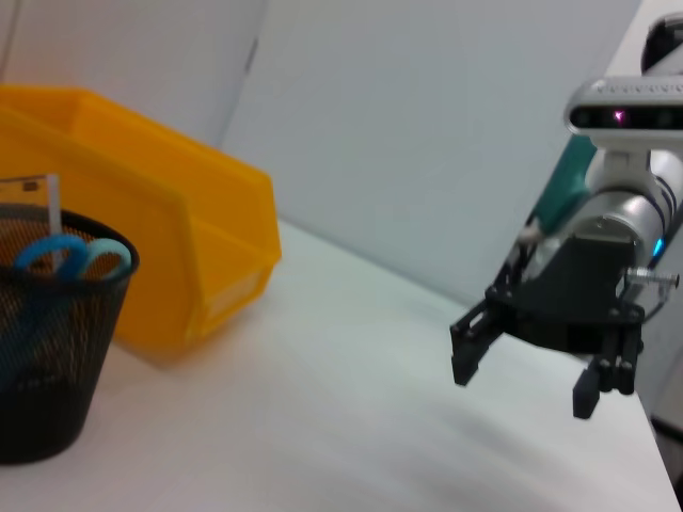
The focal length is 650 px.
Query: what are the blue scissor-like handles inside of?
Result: the black mesh holder
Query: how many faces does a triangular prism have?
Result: a triangular prism has five faces.
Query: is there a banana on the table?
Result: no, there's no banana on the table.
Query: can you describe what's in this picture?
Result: a robot arm with a black gripper reaches over a white surface, with a yellow-orange plastic bin and a black mesh holder with blue handles in it on the left.
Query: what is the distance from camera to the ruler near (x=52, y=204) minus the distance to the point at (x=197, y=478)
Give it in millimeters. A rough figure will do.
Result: -78 mm.
